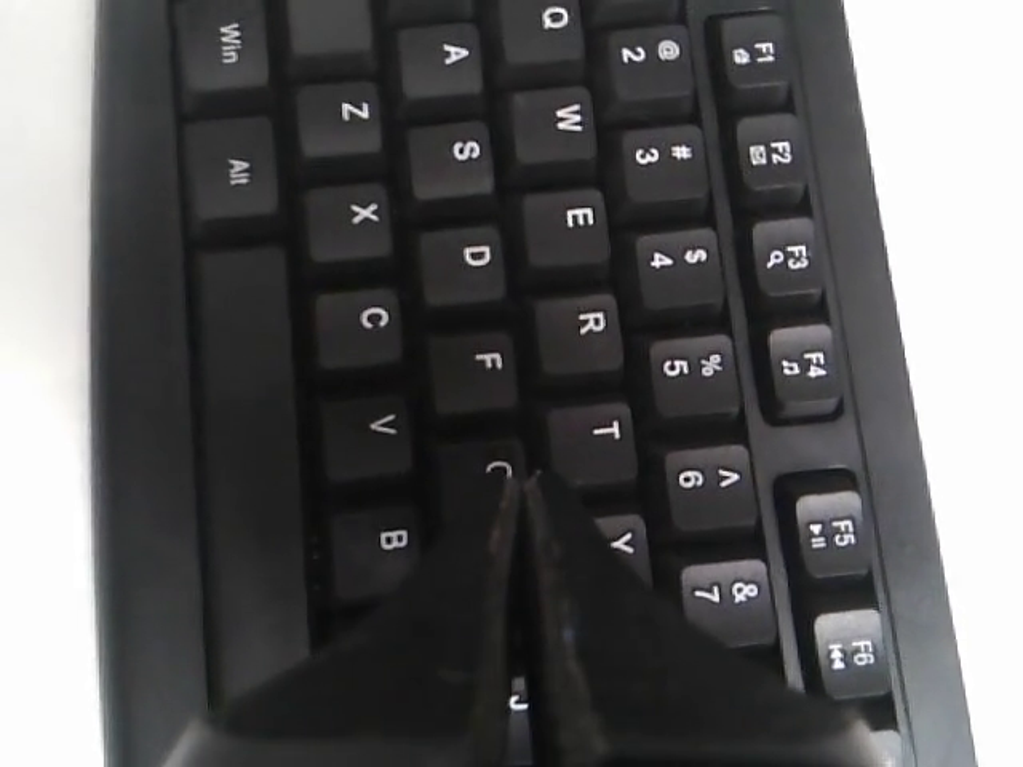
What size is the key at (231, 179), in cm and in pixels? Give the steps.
True size ≈ 2.1 cm
Edges: (227, 120), (236, 238)
Size in the image = sqrt((236 - 227)^2 + (238 - 120)^2) = 118 px
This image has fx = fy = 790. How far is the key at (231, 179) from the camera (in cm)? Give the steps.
Distance = focal length * true size / size in the image = 790 * 2.1 / 118 = 14.1 cm
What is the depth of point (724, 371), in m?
0.133
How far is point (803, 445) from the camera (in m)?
0.135
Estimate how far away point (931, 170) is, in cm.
16.0
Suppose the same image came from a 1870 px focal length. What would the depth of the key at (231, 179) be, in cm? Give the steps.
Distance = focal length * true size / size in the image = 1870 * 2.1 / 118 = 33.3 cm
